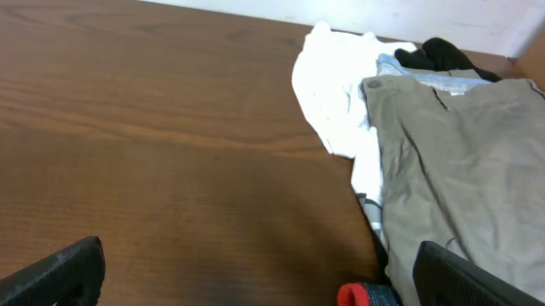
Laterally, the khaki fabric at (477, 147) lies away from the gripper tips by 20.7 centimetres right.
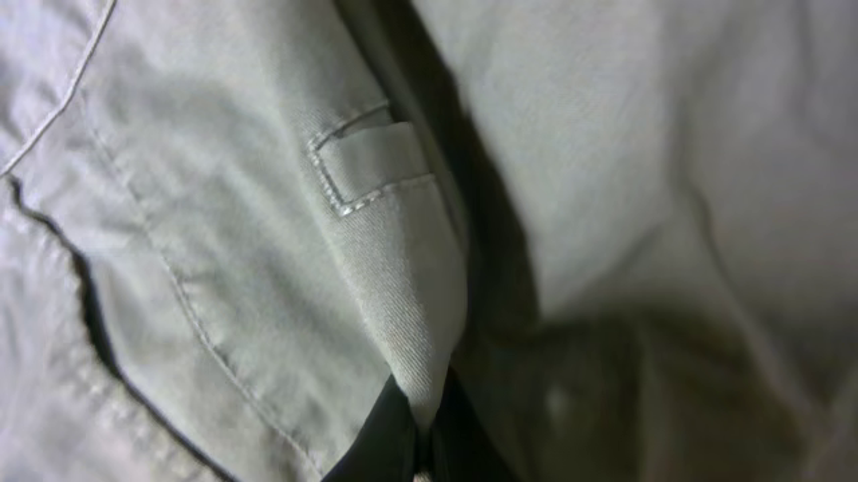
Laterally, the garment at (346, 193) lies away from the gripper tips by 1.9 centimetres left.
